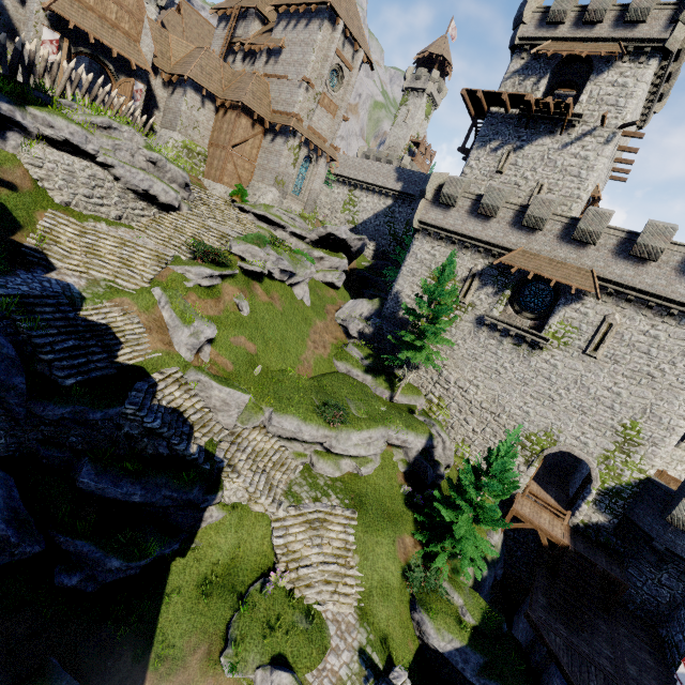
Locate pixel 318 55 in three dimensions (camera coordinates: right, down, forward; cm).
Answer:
(-199, -2370, 2825)

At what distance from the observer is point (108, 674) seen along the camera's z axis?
34.6ft

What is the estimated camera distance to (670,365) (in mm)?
18844

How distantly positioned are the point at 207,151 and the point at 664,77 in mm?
36235

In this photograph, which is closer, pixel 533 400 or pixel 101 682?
pixel 101 682

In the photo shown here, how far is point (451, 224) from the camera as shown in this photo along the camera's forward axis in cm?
2484

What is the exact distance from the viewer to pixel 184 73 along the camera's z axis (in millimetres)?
26734

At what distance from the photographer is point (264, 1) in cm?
3181

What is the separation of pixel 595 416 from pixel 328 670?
19334 millimetres

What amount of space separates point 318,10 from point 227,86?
9.46 m

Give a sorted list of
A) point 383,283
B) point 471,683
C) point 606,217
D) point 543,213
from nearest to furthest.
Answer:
1. point 471,683
2. point 606,217
3. point 543,213
4. point 383,283

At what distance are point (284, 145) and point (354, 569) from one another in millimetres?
31346

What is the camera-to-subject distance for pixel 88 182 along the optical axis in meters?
18.2

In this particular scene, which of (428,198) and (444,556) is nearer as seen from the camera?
(444,556)

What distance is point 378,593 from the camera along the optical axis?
590 inches

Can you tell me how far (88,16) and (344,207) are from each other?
96.7ft

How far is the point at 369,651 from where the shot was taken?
13.2 m

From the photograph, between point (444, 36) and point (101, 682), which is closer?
point (101, 682)

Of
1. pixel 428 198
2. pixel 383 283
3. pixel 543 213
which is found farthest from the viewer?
pixel 383 283

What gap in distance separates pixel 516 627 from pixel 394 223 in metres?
38.3

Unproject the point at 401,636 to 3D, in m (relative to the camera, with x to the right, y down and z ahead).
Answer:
(2.54, 12.54, 14.62)

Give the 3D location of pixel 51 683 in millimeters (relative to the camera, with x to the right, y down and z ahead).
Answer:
(-8027, 9417, 9461)

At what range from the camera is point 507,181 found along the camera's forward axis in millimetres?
28062
